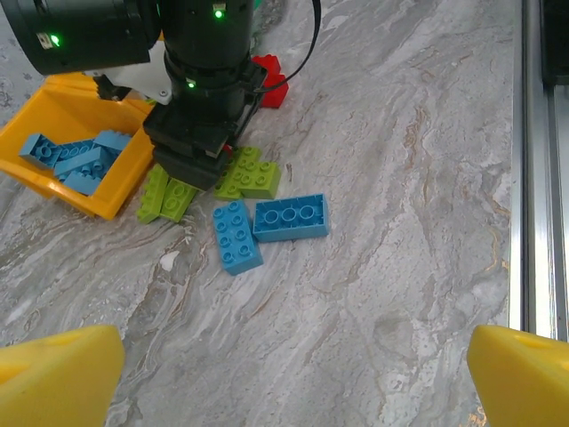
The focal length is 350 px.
Prompt: Which direction, right or left, is a sideways-moving arm going if it passes over the blue brick at column 297, row 217 before the small green brick at column 180, row 193?
Response: left

Prompt: Which way would a fan aimed from the small green brick at column 180, row 193 at the blue brick at column 297, row 217 push the air, right or left as seen by the camera?
Response: right

